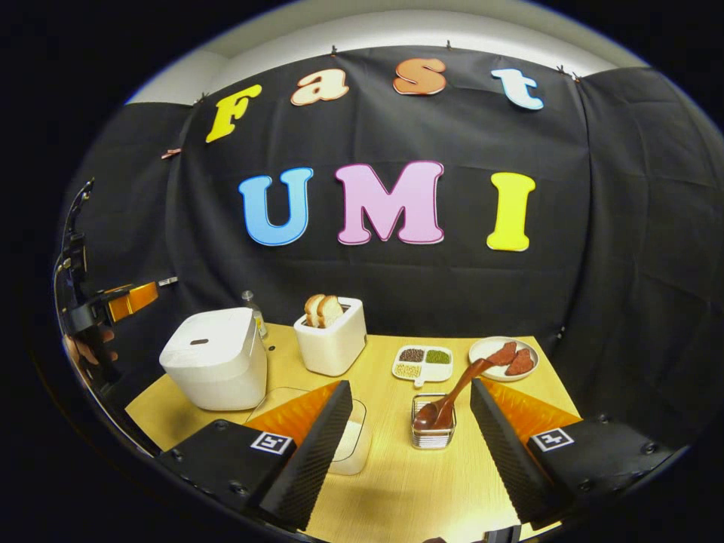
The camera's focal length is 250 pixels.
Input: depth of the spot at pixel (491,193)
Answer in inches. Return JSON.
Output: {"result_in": 26.3}
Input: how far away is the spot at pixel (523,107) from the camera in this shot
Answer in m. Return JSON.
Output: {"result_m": 0.539}
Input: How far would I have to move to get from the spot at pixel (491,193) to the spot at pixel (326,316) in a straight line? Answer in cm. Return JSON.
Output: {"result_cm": 65.4}
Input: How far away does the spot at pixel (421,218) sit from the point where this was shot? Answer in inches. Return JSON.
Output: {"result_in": 29.5}
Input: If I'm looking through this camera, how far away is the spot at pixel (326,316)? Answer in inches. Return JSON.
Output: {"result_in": 23.3}
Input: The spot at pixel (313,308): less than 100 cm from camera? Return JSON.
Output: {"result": true}
